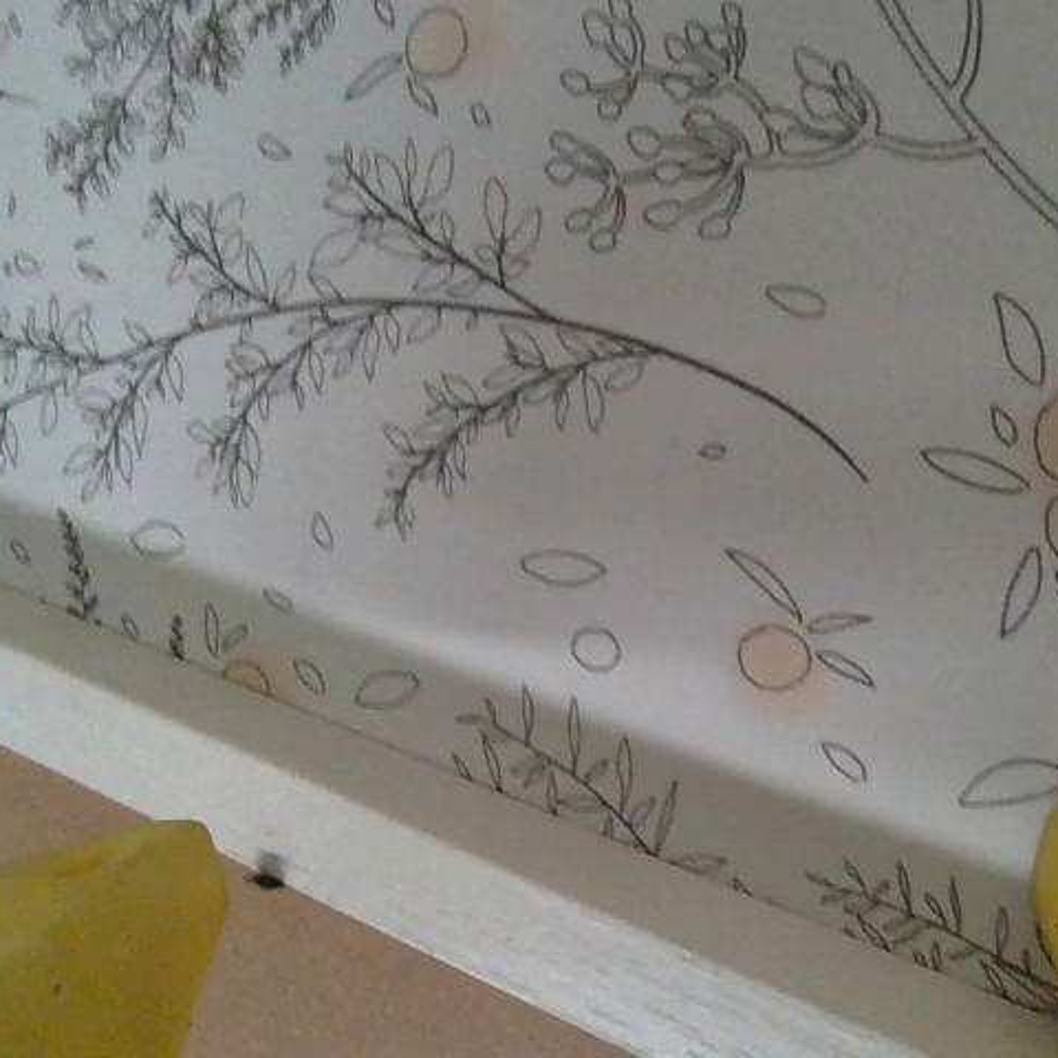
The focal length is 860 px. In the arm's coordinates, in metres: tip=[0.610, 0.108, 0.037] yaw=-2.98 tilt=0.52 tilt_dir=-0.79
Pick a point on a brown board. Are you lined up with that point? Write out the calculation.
Brown board: at (329, 1003)
Where the gripper would land: (669, 807)
Error right in the image ≈ -0.053 m
Error up in the image ≈ -0.035 m
Image right, in the arm's axes = (cos(yaw), sin(yaw)) = (cos(-2.98), sin(-2.98)) = (-0.987, -0.161)
Image up, in the arm's axes = (-sin(yaw), cos(yaw)) = (0.161, -0.987)
Move = error right × image right + error up × image up = -0.053 × (-0.987, -0.161) + (-0.035) × (0.161, -0.987) = (0.047, 0.043) m
Target = tip + move = (0.610, 0.108) + (0.047, 0.043) = (0.657, 0.151) m
Length of the move = √(0.047² + 0.043²) = 0.064 m
Lined up (within 0.02 m)? 0.064 ≥ 0.02, so no
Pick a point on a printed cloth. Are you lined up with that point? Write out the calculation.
Printed cloth: at (571, 331)
Where the gripper would land: (669, 807)
Error right in the image ≈ -0.011 m
Error up in the image ≈ 0.061 m
Image right, in the arm's axes = (cos(yaw), sin(yaw)) = (cos(-2.98), sin(-2.98)) = (-0.987, -0.161)
Image up, in the arm's axes = (-sin(yaw), cos(yaw)) = (0.161, -0.987)
Move = error right × image right + error up × image up = -0.011 × (-0.987, -0.161) + 0.061 × (0.161, -0.987) = (0.021, -0.058) m
Target = tip + move = (0.610, 0.108) + (0.021, -0.058) = (0.631, 0.050) m
Length of the move = √(0.021² + (-0.058)²) = 0.062 m
Lined up (within 0.02 m)? 0.062 ≥ 0.02, so no
